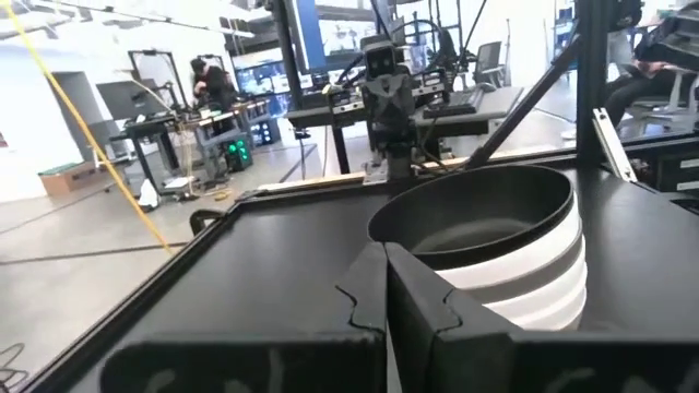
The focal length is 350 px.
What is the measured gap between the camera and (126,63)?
187.78 inches

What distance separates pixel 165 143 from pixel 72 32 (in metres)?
1.88

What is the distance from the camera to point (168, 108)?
159.44 inches

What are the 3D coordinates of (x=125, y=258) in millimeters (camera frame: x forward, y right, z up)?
(2834, -1839, -471)

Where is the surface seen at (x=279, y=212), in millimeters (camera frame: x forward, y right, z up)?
(738, -153, -26)

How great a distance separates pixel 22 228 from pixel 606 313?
18.456 ft

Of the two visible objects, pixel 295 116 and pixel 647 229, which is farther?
pixel 295 116

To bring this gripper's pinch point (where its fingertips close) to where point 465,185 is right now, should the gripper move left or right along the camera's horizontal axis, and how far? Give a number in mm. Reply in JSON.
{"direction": "right", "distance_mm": 99}

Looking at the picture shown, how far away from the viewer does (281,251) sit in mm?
567

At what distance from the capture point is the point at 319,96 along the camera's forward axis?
1.30 m

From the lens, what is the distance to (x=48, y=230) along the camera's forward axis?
12.743 feet

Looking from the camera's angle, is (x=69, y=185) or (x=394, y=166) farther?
(x=69, y=185)

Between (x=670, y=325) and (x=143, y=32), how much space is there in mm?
5962

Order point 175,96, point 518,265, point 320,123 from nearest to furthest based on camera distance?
point 518,265 < point 320,123 < point 175,96

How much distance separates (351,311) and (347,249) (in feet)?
1.55

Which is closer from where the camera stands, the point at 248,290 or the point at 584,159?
the point at 248,290

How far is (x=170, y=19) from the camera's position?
4.87 m

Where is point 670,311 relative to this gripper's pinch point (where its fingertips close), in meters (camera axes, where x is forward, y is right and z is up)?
(0.200, 0.271, -0.080)

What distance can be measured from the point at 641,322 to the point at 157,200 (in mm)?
4688

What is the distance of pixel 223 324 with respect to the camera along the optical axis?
1.362 ft

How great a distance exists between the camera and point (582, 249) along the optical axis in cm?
24.3

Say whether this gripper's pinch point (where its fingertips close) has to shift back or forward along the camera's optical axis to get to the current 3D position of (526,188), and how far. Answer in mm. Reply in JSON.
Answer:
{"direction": "forward", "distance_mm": 196}

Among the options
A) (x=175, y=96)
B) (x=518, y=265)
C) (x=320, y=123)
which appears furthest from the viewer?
(x=175, y=96)

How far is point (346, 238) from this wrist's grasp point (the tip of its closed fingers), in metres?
0.46

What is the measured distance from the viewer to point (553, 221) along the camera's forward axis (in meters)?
0.21

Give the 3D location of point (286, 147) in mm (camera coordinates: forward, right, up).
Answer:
(5465, -1015, 804)

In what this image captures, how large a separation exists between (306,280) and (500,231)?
0.26 m
